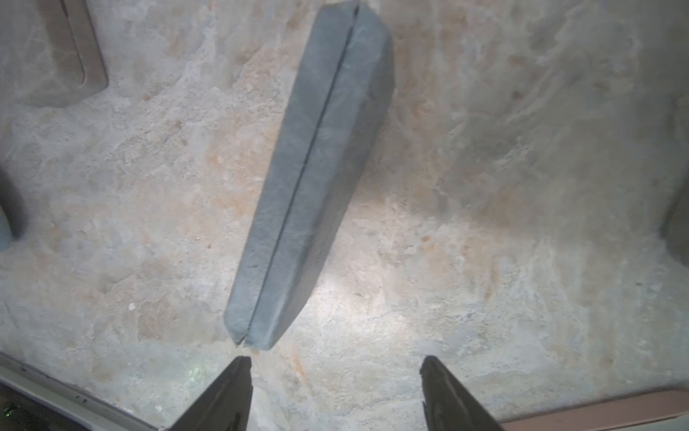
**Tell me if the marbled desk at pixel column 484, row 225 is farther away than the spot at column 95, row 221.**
no

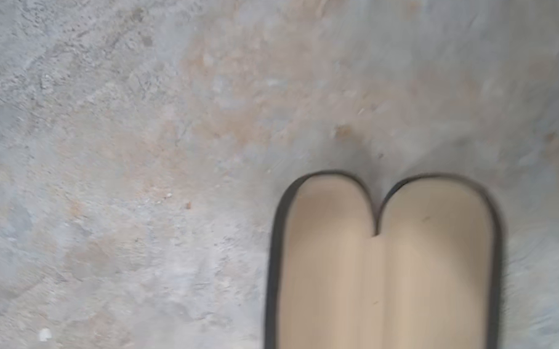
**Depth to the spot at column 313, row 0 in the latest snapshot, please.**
220 millimetres

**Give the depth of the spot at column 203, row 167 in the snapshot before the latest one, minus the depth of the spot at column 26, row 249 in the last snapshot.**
-40 millimetres

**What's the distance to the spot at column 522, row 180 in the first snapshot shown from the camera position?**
151 millimetres

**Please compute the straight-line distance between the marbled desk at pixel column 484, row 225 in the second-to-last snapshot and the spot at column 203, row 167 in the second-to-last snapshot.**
221 millimetres

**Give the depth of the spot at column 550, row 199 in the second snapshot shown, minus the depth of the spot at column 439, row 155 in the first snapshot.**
34 millimetres

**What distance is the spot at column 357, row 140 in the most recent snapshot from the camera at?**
212 millimetres

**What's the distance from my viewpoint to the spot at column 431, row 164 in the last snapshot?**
205 millimetres

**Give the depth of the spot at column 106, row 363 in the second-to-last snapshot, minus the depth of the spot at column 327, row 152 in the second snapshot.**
63 millimetres

